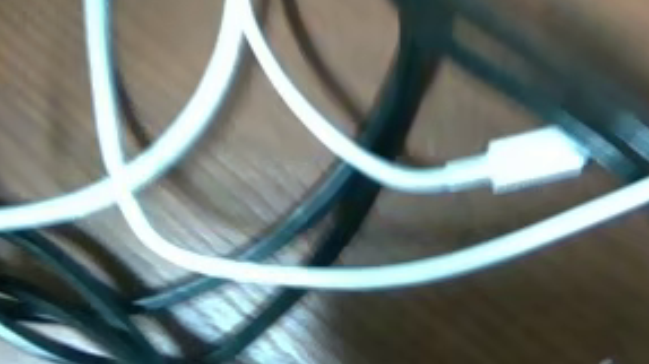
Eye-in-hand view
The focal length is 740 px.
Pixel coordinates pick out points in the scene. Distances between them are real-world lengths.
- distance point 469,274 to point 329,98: 4.5 cm
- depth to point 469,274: 13.9 cm
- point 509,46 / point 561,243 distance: 3.9 cm
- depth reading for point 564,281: 13.5 cm
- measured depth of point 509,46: 14.3 cm
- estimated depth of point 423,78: 14.6 cm
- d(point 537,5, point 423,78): 2.5 cm
